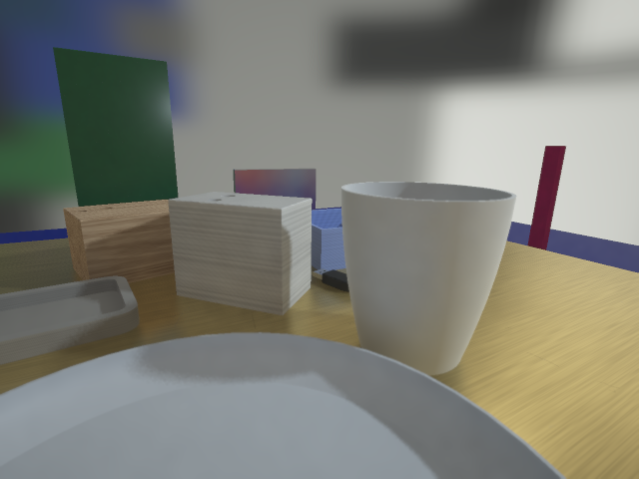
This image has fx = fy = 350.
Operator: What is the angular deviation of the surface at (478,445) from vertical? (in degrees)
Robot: 47
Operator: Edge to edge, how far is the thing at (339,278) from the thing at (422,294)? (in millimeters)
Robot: 46
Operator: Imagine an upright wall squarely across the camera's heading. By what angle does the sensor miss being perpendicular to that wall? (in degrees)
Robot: 75
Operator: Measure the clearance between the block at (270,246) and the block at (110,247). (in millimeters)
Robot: 26
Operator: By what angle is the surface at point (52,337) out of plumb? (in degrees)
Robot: 0
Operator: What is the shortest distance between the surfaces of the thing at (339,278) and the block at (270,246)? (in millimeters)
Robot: 13
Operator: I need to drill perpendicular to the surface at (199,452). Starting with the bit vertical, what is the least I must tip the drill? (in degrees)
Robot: 0
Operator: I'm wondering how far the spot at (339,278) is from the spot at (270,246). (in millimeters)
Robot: 75
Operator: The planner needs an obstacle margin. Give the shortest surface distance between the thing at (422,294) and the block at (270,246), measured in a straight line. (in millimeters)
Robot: 42
